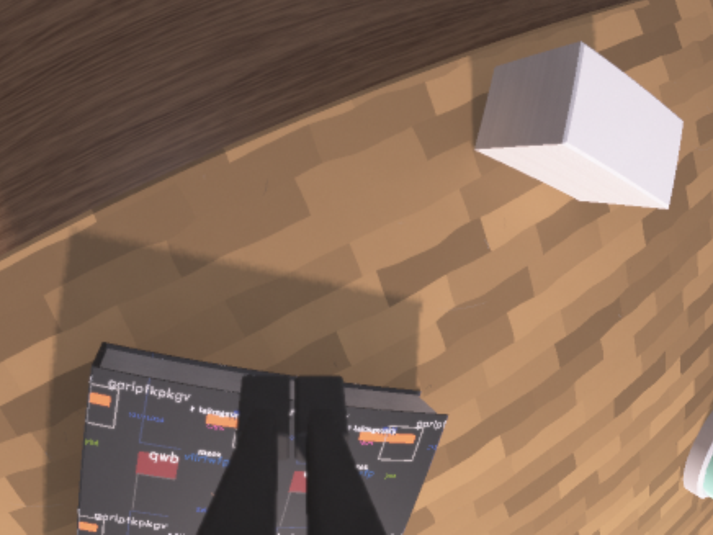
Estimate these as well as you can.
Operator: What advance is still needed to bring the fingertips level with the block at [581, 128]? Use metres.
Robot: Around 0.067 metres.
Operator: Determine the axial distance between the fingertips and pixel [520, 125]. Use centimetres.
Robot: Around 9.2 centimetres.
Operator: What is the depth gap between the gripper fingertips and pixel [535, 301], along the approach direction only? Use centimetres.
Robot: Around 9.8 centimetres.
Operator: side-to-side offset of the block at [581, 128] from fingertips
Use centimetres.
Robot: Right 10.1 centimetres.
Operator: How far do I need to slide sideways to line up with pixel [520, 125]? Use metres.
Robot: Right 0.088 metres.
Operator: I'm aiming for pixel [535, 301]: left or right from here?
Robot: Right.
